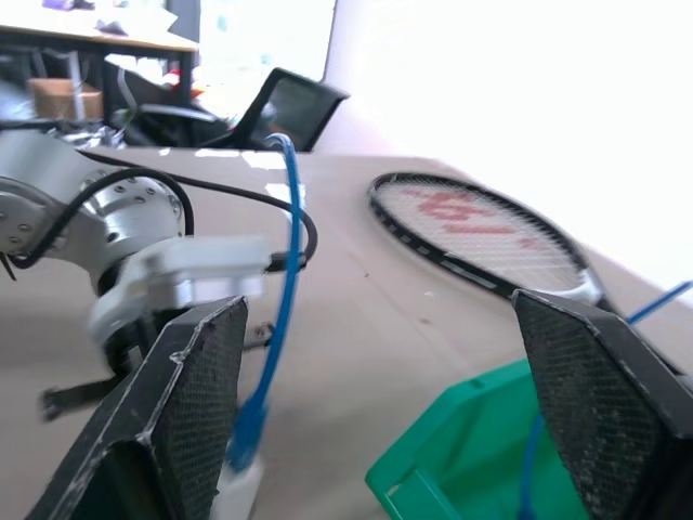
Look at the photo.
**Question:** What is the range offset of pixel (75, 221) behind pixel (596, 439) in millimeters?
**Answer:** approx. 158 mm

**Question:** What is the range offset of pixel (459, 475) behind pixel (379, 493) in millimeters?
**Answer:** approx. 34 mm

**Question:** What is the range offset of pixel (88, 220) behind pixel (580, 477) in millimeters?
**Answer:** approx. 152 mm

